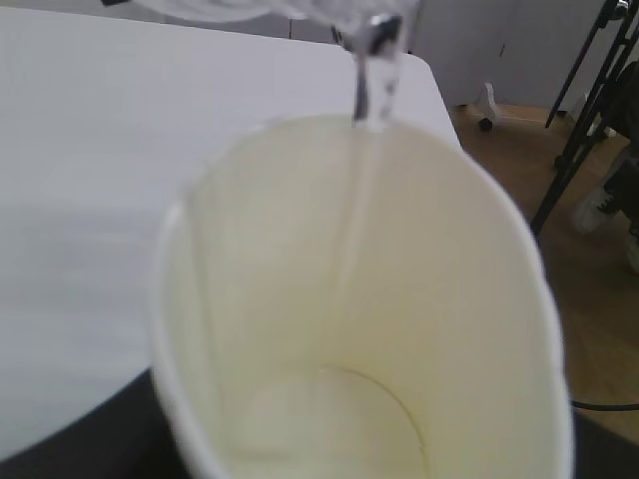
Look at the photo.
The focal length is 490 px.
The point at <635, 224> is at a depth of 1.32 m.
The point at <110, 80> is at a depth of 0.40 m.
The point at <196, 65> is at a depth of 0.44 m.
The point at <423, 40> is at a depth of 1.73 m.
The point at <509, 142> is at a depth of 1.81 m.
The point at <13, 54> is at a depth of 0.42 m.
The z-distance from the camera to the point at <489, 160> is 1.70 m.
